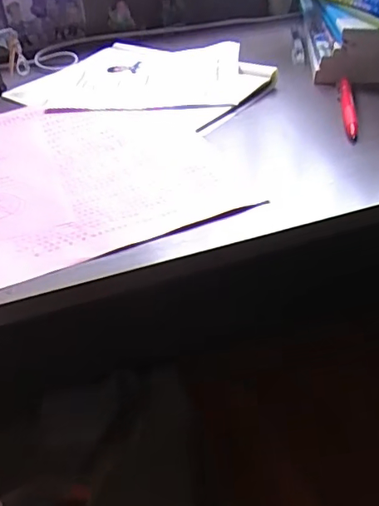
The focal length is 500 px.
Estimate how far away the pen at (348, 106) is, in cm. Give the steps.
Edge pixels: (343, 78), (354, 143)
Actual size parallel to the image plane ≈ 6.4 cm
Size in the image = √((354 - 343)² + (143 - 78)²) = 66 px
Depth = focal length · actual size / size in the image = 500 · 6.4 / 66 = 48.5 cm
